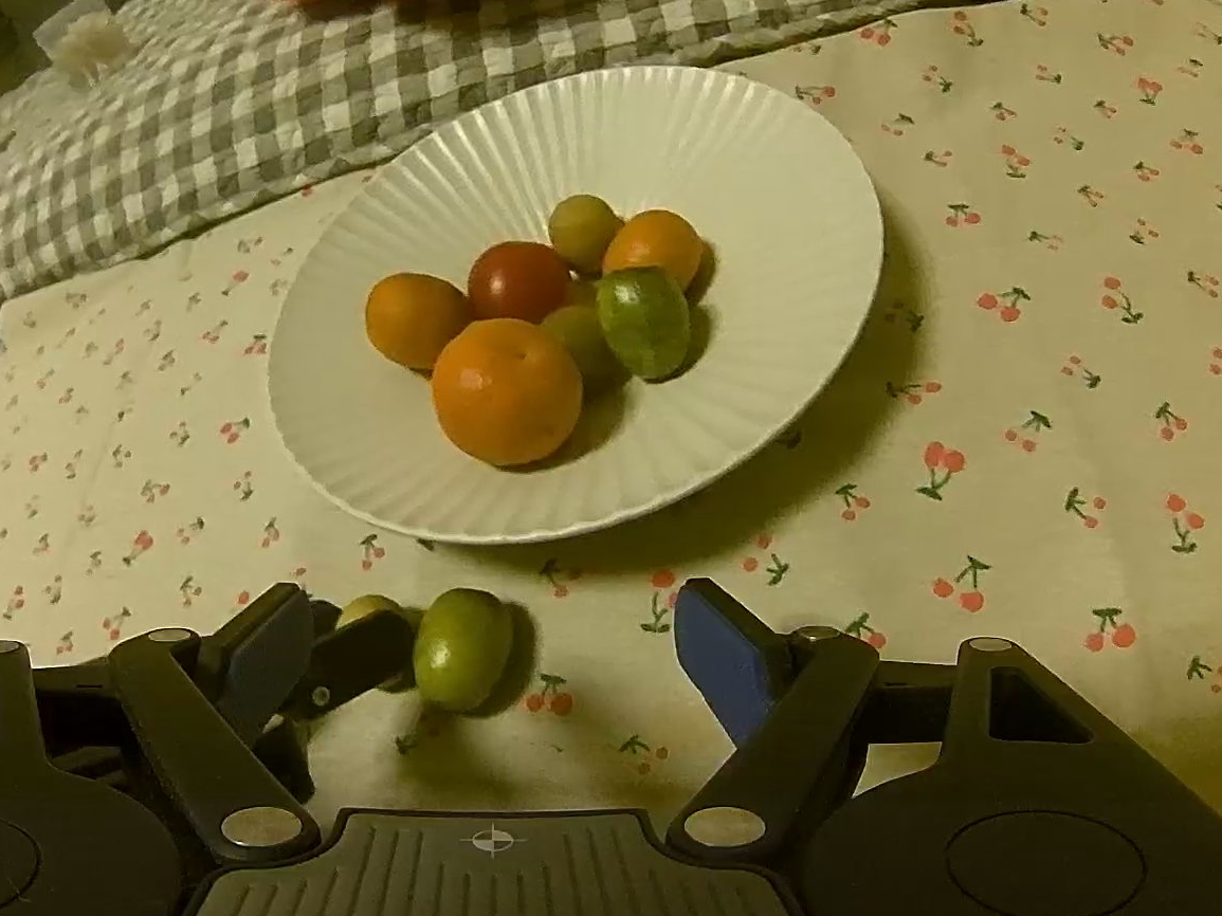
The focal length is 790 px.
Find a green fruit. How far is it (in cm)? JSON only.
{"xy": [461, 652], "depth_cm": 20.2}
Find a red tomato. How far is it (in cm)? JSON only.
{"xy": [514, 279], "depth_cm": 26.2}
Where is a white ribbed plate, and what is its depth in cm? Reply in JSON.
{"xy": [761, 173], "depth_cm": 25.4}
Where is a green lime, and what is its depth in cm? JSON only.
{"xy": [579, 226], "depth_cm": 27.6}
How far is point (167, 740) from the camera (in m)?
0.069
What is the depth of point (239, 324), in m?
0.372
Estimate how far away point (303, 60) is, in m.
0.408
